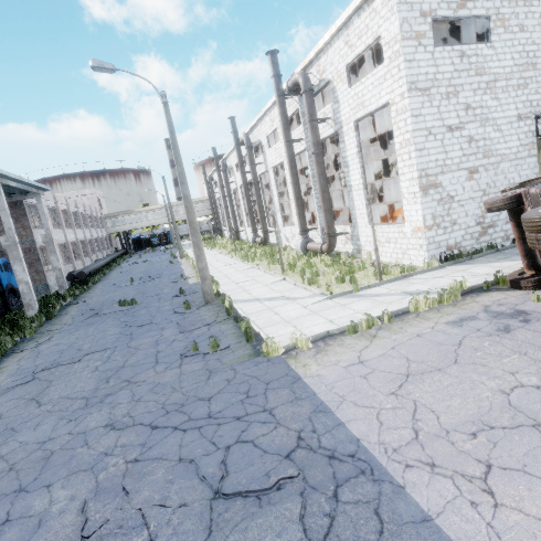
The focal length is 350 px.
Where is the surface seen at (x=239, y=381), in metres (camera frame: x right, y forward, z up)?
(-0.69, 7.87, -2.45)

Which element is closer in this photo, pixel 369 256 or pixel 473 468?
pixel 473 468

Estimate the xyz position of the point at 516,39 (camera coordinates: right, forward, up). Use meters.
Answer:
(10.25, 14.40, 9.65)

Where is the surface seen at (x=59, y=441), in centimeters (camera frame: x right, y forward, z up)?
(-406, 692, -327)

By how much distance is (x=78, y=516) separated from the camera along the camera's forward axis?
487 cm

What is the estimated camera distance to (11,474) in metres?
6.17

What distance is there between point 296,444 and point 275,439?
0.38 metres

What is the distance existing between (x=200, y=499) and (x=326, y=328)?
595 centimetres

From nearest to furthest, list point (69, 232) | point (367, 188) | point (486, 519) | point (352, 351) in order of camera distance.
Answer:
point (486, 519), point (352, 351), point (367, 188), point (69, 232)

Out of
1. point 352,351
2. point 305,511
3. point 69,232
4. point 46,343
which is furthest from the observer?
point 69,232

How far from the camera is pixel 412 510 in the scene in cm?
398

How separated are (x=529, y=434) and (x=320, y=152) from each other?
16676 millimetres

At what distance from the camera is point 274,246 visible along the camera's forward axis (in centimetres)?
3091

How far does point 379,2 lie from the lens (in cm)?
1350

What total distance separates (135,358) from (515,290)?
11203mm

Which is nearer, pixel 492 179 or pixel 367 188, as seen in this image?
pixel 492 179

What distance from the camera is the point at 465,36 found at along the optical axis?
19.0 meters

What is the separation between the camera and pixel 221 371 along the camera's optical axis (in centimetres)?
855

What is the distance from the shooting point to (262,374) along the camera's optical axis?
7957 millimetres

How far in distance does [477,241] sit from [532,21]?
9.51 m

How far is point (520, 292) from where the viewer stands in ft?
32.2

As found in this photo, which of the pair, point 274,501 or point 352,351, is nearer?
point 274,501

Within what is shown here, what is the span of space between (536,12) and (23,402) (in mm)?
23130
